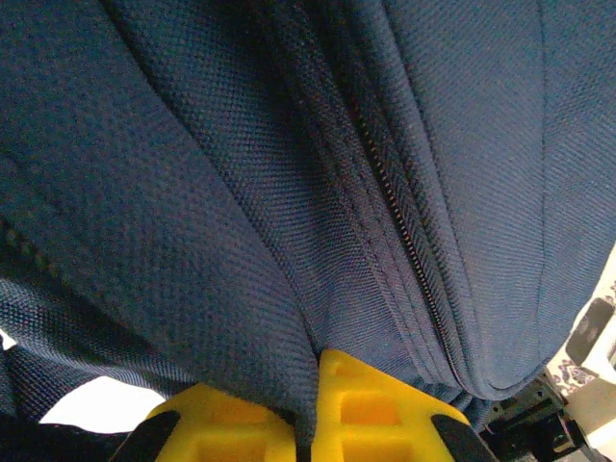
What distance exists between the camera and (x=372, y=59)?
60 mm

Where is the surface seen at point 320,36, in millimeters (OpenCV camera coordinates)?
(3, -32, 61)

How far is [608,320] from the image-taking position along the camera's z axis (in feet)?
0.71

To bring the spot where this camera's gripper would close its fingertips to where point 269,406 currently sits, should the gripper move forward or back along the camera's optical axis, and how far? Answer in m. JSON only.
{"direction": "back", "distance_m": 0.033}

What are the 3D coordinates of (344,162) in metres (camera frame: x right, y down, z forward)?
(0.008, -0.014, 0.075)

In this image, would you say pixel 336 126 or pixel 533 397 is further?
pixel 533 397

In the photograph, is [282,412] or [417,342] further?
[417,342]

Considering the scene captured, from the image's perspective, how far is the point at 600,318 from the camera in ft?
0.74

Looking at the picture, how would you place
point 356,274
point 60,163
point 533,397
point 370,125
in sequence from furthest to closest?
point 533,397 > point 356,274 > point 370,125 > point 60,163

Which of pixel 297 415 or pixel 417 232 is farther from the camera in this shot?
pixel 417 232

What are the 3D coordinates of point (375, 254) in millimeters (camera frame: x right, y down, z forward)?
(17, 5, 88)

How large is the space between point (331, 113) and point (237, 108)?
0.057 ft

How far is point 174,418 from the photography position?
0.06 meters

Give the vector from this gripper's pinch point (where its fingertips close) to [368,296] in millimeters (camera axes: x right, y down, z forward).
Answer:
(16, -18, 2)

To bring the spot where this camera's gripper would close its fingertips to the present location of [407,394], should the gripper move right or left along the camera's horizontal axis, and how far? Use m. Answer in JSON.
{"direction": "right", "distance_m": 0.019}

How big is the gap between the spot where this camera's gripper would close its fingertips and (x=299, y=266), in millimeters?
32

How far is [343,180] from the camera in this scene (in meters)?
0.08

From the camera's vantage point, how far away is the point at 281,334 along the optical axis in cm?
6.1

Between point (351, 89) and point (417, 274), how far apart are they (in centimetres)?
4.7

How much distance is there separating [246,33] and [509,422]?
0.26 m

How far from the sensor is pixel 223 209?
0.06m

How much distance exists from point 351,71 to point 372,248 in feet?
0.13

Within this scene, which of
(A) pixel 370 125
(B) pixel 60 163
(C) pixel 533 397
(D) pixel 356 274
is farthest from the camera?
(C) pixel 533 397

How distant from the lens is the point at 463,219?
0.273 feet

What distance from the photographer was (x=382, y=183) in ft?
0.25

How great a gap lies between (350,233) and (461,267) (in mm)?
28

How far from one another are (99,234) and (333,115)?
44 mm
